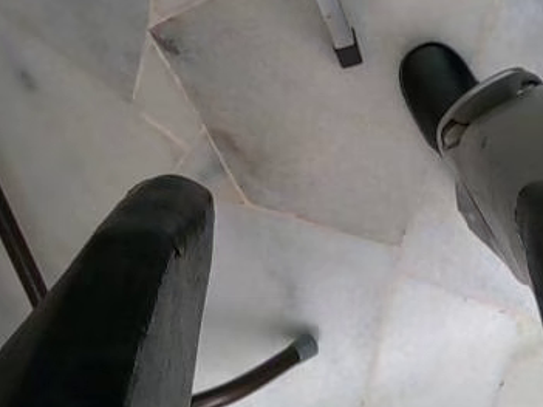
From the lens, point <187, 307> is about 8.8 centimeters away.
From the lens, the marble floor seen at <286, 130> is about 64.7 centimeters away.
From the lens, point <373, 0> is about 59.8 centimeters away.
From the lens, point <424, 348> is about 68.8 centimeters away.
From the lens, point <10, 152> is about 70.2 centimeters away.
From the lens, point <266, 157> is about 65.8 centimeters away.
